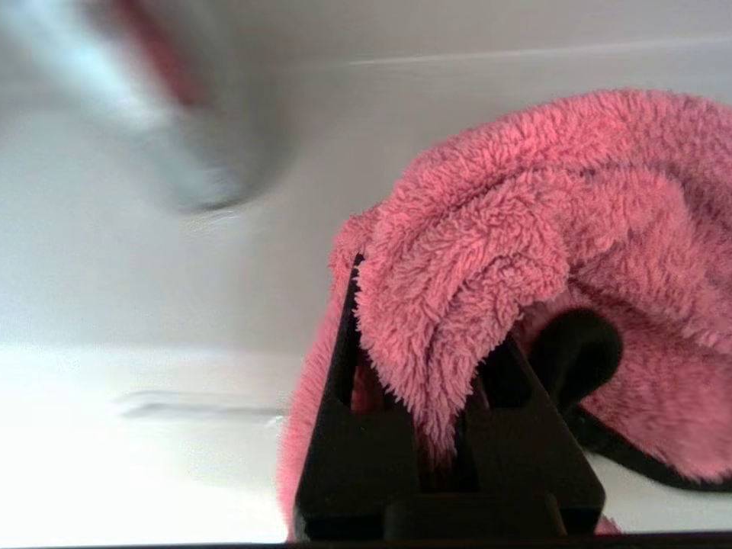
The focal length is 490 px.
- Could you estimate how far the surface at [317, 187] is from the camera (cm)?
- The surface at [317, 187] sits about 16.7 cm away.
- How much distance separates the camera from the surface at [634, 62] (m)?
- About 0.160 m from the camera.
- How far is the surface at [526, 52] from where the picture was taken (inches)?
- Somewhere near 6.6 in.
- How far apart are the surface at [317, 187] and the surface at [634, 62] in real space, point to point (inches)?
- 4.5 in or so.
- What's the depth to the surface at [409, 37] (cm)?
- It's about 16.9 cm away.
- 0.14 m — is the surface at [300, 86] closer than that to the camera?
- nope
